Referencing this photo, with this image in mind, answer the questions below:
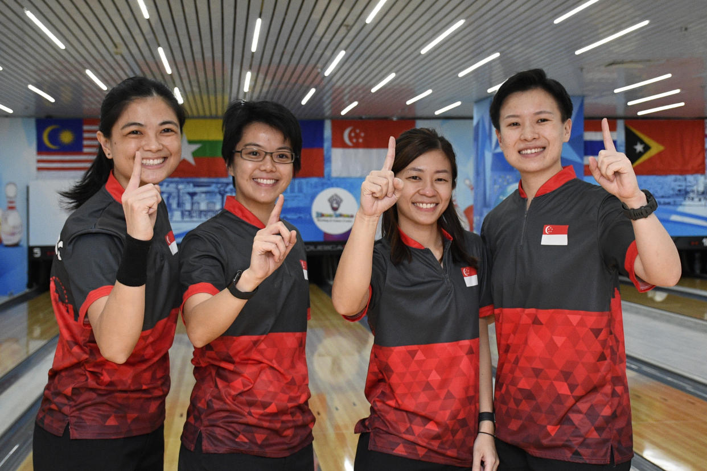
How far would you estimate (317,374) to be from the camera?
5.14 m

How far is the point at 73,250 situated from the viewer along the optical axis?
1.49 metres

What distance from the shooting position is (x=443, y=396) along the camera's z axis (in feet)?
5.41

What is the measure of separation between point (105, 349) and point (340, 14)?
14.7ft

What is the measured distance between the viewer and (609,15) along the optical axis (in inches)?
206

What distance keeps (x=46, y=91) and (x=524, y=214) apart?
8.27 meters

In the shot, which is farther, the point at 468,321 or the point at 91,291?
the point at 468,321

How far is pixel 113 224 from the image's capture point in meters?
1.56

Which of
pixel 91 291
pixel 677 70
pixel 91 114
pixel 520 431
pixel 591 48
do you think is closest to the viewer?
pixel 91 291

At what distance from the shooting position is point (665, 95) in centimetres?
920

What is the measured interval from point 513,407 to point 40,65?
7054 millimetres

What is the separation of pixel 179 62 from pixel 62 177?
5.15 m

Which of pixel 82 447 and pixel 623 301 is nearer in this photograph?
pixel 82 447

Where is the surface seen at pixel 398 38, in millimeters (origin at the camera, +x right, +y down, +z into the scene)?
(463, -2010, 5949)

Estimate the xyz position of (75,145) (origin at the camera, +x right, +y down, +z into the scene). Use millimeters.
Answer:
(-5073, -1639, 10641)

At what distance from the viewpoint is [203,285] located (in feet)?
5.09

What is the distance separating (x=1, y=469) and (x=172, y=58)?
4671 millimetres

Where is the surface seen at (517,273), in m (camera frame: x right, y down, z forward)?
(0.49, 0.11, 1.76)

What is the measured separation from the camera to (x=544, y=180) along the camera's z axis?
1.87m

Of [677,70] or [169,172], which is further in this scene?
[677,70]

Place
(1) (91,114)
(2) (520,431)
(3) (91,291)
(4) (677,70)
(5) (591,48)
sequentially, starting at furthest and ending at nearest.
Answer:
(1) (91,114)
(4) (677,70)
(5) (591,48)
(2) (520,431)
(3) (91,291)

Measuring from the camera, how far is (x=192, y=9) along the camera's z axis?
5023 millimetres

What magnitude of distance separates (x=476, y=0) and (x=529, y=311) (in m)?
3.84
